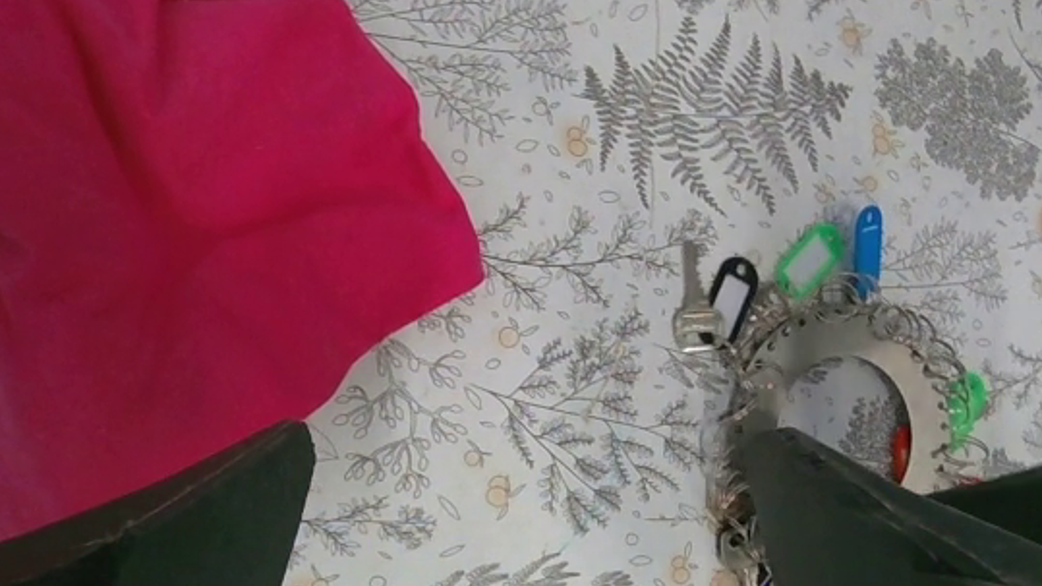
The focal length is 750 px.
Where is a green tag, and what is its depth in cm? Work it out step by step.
Position in the image: (814, 258)
Endpoints: (795, 245), (828, 278)
Size in pixels = √((828 − 795)² + (278 − 245)²) = 47 px
Physical size ≈ 2.5 cm
Depth = focal length × physical size ÷ size in pixels = 750 × 2.5 ÷ 47 = 39.9 cm
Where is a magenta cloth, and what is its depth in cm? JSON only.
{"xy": [190, 190], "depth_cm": 24.8}
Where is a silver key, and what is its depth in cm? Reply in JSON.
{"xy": [698, 323], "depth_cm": 36.6}
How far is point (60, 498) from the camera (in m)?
0.216
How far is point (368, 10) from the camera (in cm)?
31.5
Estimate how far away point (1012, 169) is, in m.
0.444
